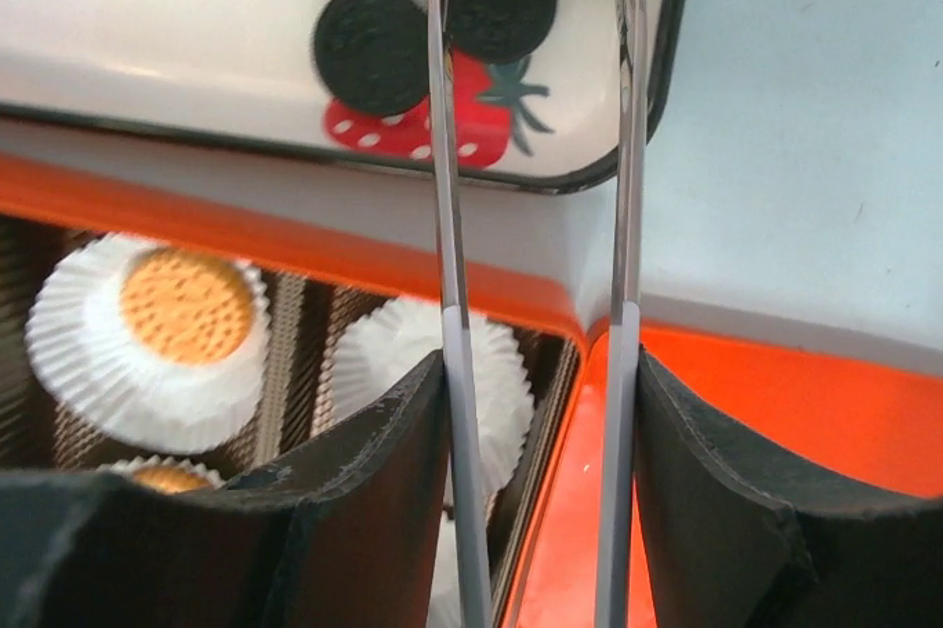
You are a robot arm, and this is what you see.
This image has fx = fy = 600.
> If the golden round cookie at [187, 297] were knocked straight sideways toward the farther of the photo's left and right edges, which edge would it head for, right or left?
right
> After a horizontal flip (left swapped with right), which half of the image would the part of the strawberry tray at [162, 51] be in, right or left?
right
> If someone said the camera shows the black cookie at [369, 42] on the gripper's right, would you disagree or agree?
disagree
> If a push sent the black cookie at [369, 42] sliding away from the golden round cookie at [187, 297], which direction would it head from the camera's viewpoint, right or left?
right
